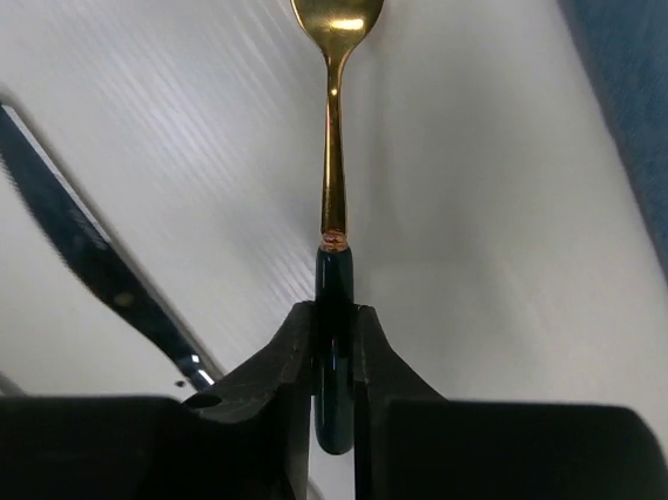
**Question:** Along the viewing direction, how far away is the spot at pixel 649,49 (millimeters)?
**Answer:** roughly 122 mm

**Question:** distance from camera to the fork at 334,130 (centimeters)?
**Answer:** roughly 13 cm

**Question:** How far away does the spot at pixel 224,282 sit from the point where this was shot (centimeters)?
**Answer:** roughly 17 cm

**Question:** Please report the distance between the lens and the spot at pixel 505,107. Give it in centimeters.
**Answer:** roughly 14 cm

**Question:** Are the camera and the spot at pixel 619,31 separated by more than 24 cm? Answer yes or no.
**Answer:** no

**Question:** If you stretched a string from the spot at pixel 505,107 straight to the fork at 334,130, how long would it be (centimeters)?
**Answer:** roughly 5 cm

